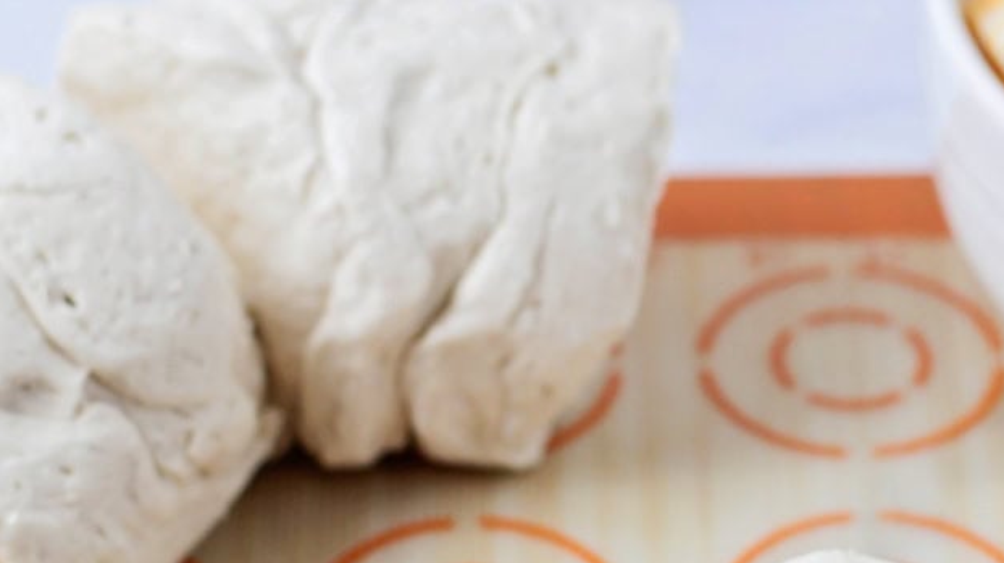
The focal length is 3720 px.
<question>Need depth of the point at (509, 278) from the camera. Give it in centimetres. Answer in a sentence.</question>
<answer>From the lens, the point at (509, 278) is about 51.0 cm away.</answer>
<question>How much extra depth does the point at (909, 260) have over the point at (115, 425) in centimetres? Answer in a sentence.</question>
<answer>The offset in depth of the point at (909, 260) relative to the point at (115, 425) is 8.7 cm.</answer>
<question>How far into the scene is the dough piece seen at (409, 192), counting from the camera in centimetres? Answer in a sentence.</question>
<answer>The dough piece seen at (409, 192) sits 50.9 cm from the camera.</answer>
<question>is the point at (525, 50) closer than 80 cm to the camera
True or false?</question>
<answer>true</answer>
<question>Checking: how far is the point at (509, 278) from the dough piece seen at (409, 192) in centimetres? Answer in a sentence.</question>
<answer>A string stretched from the point at (509, 278) to the dough piece seen at (409, 192) would measure 1.8 cm.</answer>
